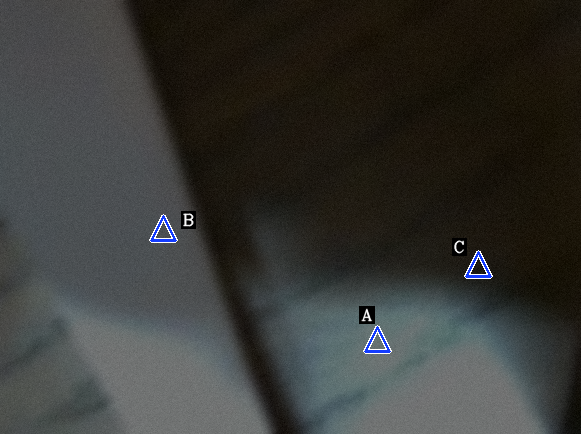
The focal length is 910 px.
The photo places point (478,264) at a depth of 3.8 inches.
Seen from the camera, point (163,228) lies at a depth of 3.7 inches.
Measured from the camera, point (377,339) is 3.9 inches away.
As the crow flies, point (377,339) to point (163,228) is 1.0 inches.
